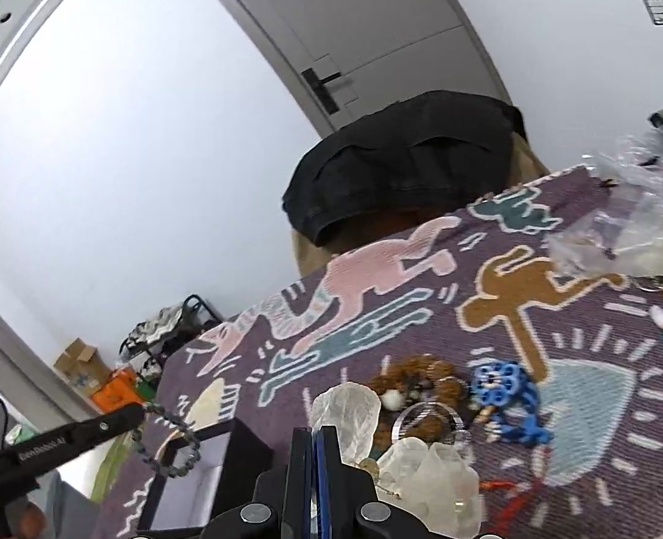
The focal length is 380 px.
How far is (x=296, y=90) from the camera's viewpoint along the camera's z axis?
5.000 feet

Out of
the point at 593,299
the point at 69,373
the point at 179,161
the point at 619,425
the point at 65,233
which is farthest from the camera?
the point at 69,373

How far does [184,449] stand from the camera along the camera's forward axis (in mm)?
337

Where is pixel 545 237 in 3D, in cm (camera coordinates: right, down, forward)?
(24.6, -4.8, 38.4)

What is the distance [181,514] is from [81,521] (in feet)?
4.622

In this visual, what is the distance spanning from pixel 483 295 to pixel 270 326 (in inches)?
12.62

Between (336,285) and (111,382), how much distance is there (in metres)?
2.359

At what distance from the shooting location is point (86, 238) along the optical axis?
1830 millimetres

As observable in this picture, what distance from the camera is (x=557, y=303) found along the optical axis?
0.978 ft

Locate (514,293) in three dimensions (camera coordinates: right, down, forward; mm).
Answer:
(180, 17, 339)

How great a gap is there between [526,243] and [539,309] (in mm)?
115

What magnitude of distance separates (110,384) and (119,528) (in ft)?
7.519

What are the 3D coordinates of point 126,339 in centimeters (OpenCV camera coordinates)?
(-124.1, 38.2, 201.0)

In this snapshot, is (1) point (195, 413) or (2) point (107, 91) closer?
(1) point (195, 413)

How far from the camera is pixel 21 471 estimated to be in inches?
5.22

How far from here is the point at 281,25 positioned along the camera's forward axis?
1.379 m

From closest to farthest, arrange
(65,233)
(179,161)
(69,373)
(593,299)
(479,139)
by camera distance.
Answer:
(593,299) < (479,139) < (179,161) < (65,233) < (69,373)

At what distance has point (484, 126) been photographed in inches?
23.31

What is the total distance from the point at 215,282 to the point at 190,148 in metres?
0.735

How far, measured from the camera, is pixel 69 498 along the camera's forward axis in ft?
3.502

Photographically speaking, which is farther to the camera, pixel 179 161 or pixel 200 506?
pixel 179 161

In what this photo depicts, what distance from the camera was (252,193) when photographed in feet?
5.753

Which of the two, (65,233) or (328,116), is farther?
(65,233)
